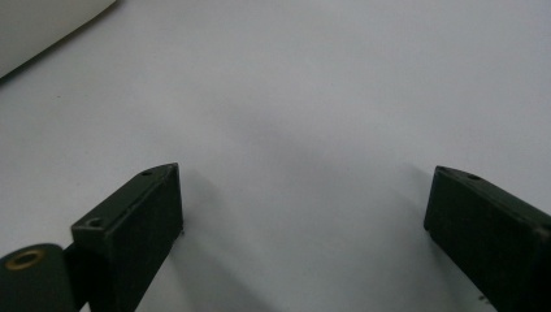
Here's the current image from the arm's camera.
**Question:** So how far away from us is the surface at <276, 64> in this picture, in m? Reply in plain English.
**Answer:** I'd say 0.135 metres.

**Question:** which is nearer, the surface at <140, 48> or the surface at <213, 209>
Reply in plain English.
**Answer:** It's the surface at <213, 209>.

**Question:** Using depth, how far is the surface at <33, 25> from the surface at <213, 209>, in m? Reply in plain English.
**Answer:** 0.115 metres

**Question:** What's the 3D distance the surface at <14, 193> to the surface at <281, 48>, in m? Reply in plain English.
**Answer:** Just about 0.126 metres.

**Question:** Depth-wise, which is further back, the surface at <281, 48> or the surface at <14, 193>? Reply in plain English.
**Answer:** The farther one is the surface at <281, 48>.

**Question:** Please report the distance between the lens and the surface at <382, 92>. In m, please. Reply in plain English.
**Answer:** The surface at <382, 92> sits about 0.126 metres away.

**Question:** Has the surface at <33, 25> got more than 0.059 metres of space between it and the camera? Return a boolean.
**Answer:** true

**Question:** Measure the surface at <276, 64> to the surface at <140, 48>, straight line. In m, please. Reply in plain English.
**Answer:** roughly 0.069 metres

